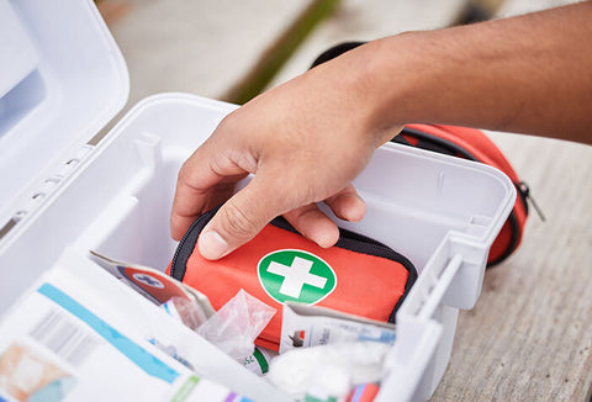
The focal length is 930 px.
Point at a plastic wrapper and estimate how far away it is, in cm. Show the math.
Position in the image: (237, 324)
Edges: (212, 343), (264, 303)
Span in the image = sqrt((264 - 212)^2 + (343 - 303)^2) = 66 px
Real span: about 3.4 cm
Distance = focal length * real span / span in the image = 930 * 3.4 / 66 = 47.9 cm
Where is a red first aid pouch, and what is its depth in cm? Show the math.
Position in the image: (299, 274)
Edges: (170, 264), (412, 281)
Span in the image = sqrt((412 - 170)^2 + (281 - 264)^2) = 243 px
Real span: about 13.1 cm
Distance = focal length * real span / span in the image = 930 * 13.1 / 243 = 50.1 cm
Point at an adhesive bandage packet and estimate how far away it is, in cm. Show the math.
Position in the image: (328, 328)
Edges: (281, 324), (395, 332)
Span in the image = sqrt((395 - 281)^2 + (332 - 324)^2) = 114 px
Real span: about 5.5 cm
Distance = focal length * real span / span in the image = 930 * 5.5 / 114 = 44.9 cm
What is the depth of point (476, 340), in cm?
56.8
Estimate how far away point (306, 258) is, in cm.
51.2
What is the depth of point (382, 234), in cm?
55.1
